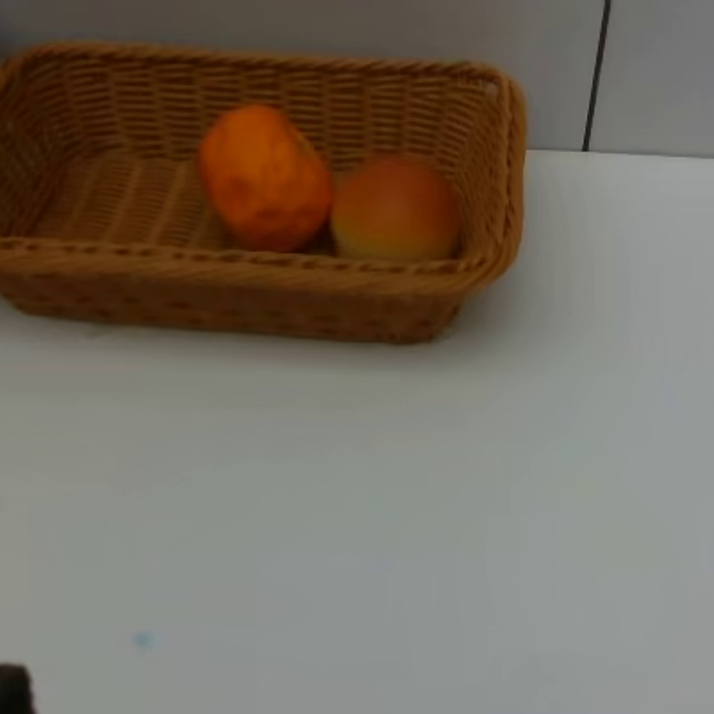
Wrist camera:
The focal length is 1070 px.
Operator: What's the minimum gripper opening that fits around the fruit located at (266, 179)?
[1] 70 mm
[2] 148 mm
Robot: 1
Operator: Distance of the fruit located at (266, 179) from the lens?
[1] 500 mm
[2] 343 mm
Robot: 1
